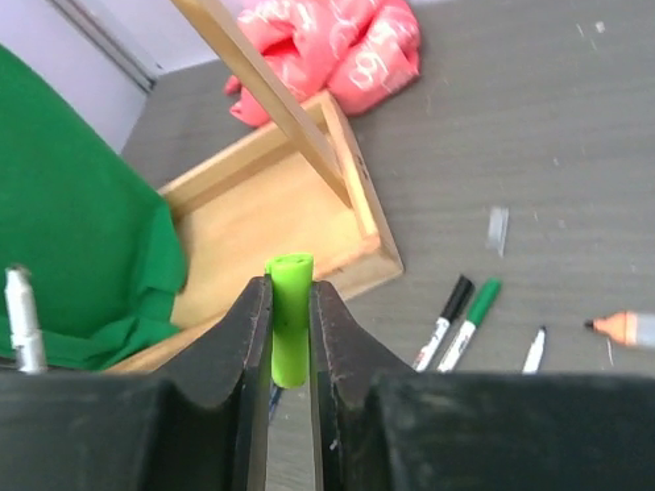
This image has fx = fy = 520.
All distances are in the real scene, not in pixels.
**Question:** Checking: how far is the point at <541, 458> from the point at <243, 55>? Roughly is fine. Don't use digits.
**Answer:** Three hundred ninety-three millimetres.

**Question:** Work out whether the point at <285, 157> or the point at <576, 290> is the more distant one.
**Answer:** The point at <285, 157>.

**Question:** Distance of the point at <541, 458> from the lens? Roughly is fine. Don't use digits.
**Answer:** Thirty-two millimetres.

**Question:** Tell me the depth offset from the point at <243, 55> to the point at <100, 162>. Roughly is fine. Don't use digits.
**Answer:** One hundred fifty-seven millimetres.

